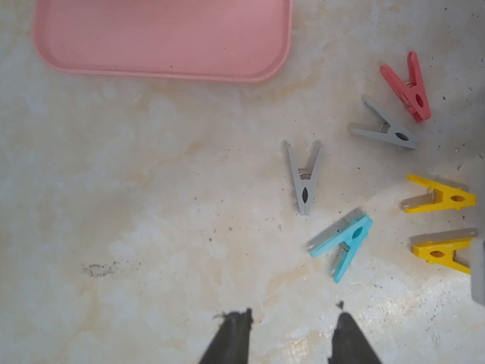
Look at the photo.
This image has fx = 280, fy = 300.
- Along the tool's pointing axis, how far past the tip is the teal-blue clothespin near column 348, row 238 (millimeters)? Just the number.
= 113
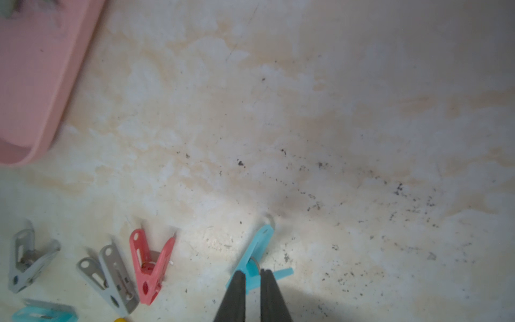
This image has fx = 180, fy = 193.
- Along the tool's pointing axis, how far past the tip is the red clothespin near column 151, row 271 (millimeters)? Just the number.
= 28
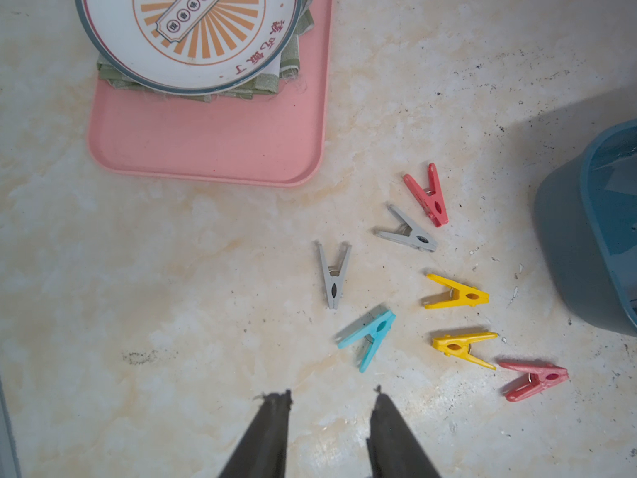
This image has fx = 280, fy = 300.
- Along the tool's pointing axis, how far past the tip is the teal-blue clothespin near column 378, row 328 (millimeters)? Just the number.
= 126
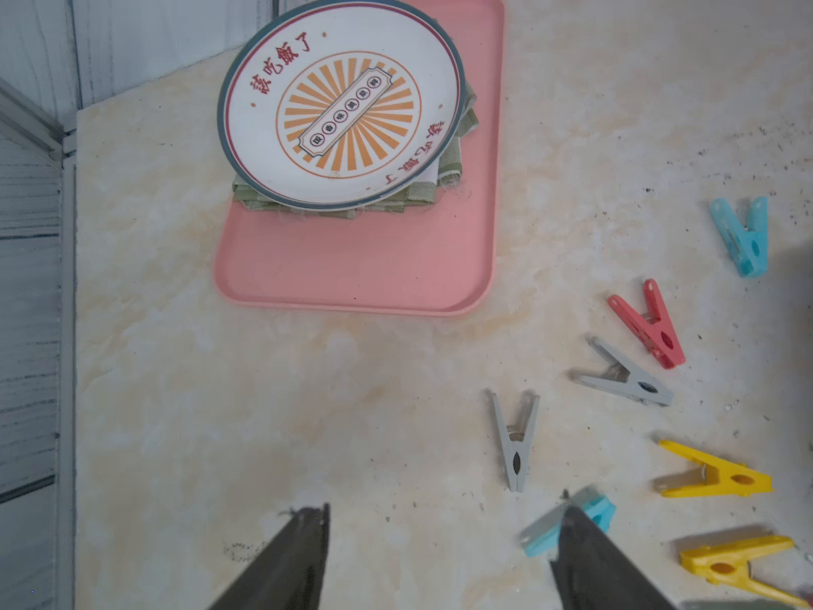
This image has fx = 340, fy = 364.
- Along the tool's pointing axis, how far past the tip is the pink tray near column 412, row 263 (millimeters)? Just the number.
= 187
